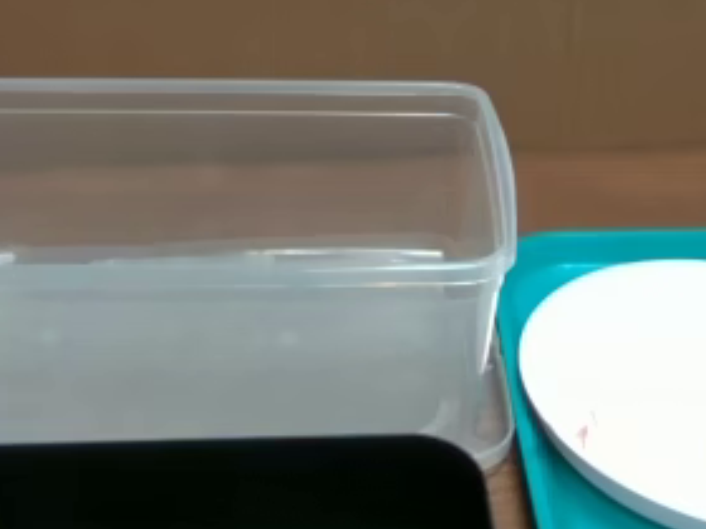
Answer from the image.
Prompt: How big is the depth gap between the surface at (66, 31) and the surface at (477, 288)? Answer in mm. Number only.
Response: 297

Prompt: Along the optical axis, what's the offset from the surface at (152, 99) to the surface at (649, 177)? Answer in mm. Number only.
Response: 134

Prompt: what is distance between the surface at (152, 99) and the surface at (389, 338)
Answer in mm. Number only.
Response: 219

Prompt: Estimate the distance between the camera and the surface at (74, 59). Answer in mm. Number only.
Response: 586

Prompt: How much distance separates the camera from the surface at (389, 338)? Answer in mm. Number only.
Response: 292

Prompt: Determine whether the surface at (636, 132) is positioned at a distance of less than 1000 mm from the camera.
Response: yes

